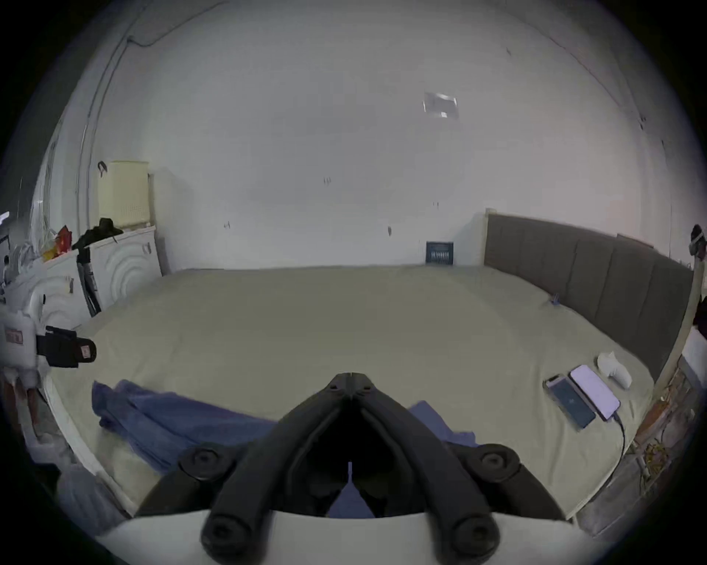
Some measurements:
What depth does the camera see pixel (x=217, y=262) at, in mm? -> From where the picture was taken, pixel (x=217, y=262) is about 1180mm away.
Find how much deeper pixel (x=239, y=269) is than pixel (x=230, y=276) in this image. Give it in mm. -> How much farther pixel (x=239, y=269) is than pixel (x=230, y=276) from the camera: 170mm.
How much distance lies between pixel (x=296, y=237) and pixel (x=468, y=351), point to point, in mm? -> A straight line from pixel (x=296, y=237) to pixel (x=468, y=351) would be 1026mm long.
